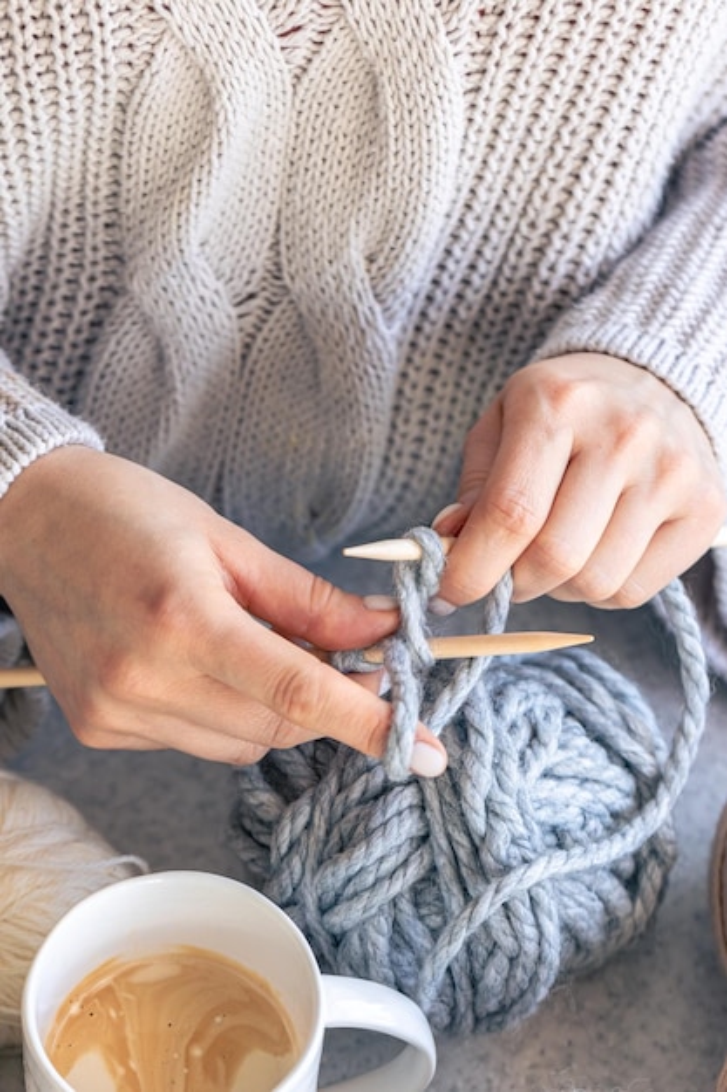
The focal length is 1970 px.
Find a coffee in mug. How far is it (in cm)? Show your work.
Position in the image: (173, 1026)
Endpoints: (51, 1028), (293, 1026)
Size in the image = sqrt((293 - 51)**2 + (1028 - 1026)**2) = 242 px
Physical size ~ 7.0 cm
Depth = focal length * physical size / size in the image = 1970 * 7.0 / 242 = 57.0 cm
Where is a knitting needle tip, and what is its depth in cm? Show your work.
Position in the image: (494, 644)
Endpoints: (365, 653), (591, 637)
Size in the image = sqrt((591 - 365)**2 + (653 - 637)**2) = 227 px
Physical size ~ 6.9 cm
Depth = focal length * physical size / size in the image = 1970 * 6.9 / 227 = 59.9 cm
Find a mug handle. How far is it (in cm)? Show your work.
Position in the image: (384, 1021)
Endpoints: (337, 975), (424, 1087)
Size in the image = sqrt((424 - 337)**2 + (1087 - 975)**2) = 142 px
Physical size ~ 4.1 cm
Depth = focal length * physical size / size in the image = 1970 * 4.1 / 142 = 56.9 cm
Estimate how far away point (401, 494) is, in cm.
78.4
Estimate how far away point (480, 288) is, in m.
0.73
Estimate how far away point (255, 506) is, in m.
0.80
